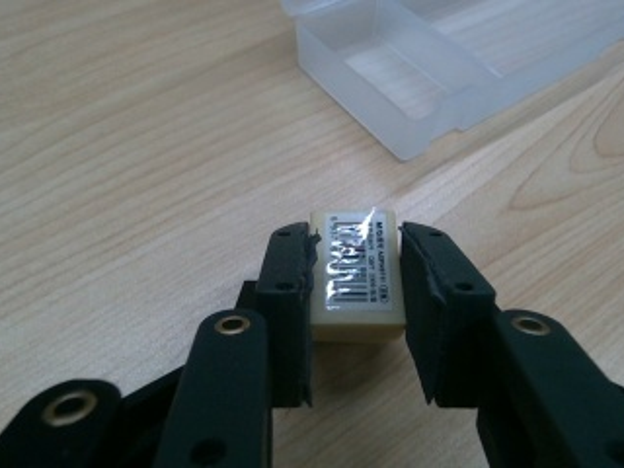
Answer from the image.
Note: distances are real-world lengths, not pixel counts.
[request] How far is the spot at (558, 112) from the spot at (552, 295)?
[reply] 0.083 meters.
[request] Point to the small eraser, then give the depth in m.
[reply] (355, 273), 0.092 meters
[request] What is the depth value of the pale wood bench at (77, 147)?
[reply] 0.154 meters.
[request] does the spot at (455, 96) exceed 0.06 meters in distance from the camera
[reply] Yep.
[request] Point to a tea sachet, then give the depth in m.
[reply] Tea sachet not found.
